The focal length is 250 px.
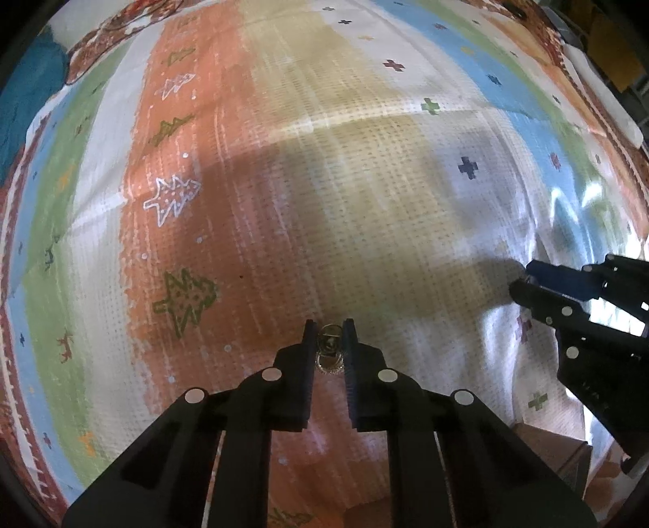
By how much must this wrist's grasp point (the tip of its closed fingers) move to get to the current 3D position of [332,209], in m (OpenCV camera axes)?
(0.002, -0.066, 0.001)

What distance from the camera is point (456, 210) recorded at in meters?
0.134

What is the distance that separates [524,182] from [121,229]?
0.295 m

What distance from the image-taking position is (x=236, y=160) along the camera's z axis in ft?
0.444

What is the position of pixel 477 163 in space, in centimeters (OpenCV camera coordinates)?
(10.4, -7.3, 14.1)

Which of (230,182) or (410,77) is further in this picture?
(410,77)

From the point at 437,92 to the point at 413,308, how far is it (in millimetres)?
173

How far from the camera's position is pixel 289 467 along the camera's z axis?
0.102 metres

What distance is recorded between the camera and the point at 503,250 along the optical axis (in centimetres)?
13.1

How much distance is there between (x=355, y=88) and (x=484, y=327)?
184 millimetres

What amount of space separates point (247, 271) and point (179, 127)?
0.421 feet

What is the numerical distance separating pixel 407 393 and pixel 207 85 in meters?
0.244

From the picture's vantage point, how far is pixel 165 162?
0.133 m

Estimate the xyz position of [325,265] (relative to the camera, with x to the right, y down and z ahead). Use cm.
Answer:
(-0.2, -0.2, 12.7)

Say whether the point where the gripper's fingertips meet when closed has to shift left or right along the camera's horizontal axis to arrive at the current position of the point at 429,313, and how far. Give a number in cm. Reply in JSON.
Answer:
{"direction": "right", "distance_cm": 5.4}

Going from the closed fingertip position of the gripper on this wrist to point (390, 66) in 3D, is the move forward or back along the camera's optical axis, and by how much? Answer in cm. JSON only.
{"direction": "forward", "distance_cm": 2.7}

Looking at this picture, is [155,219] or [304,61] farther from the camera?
[304,61]

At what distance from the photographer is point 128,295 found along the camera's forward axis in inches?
4.46

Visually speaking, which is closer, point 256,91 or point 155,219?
point 155,219

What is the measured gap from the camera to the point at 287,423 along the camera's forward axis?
0.209 feet

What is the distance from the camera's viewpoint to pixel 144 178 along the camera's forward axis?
13.0 centimetres

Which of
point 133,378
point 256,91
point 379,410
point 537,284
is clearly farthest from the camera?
point 256,91

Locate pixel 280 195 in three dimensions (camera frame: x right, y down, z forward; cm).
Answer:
(-2.7, -4.0, 13.2)

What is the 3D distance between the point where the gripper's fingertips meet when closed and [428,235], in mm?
77

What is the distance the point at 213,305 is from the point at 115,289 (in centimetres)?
7.4

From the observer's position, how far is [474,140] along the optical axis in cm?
14.4

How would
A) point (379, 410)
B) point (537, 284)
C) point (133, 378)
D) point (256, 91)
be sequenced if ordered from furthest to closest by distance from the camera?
1. point (256, 91)
2. point (537, 284)
3. point (133, 378)
4. point (379, 410)
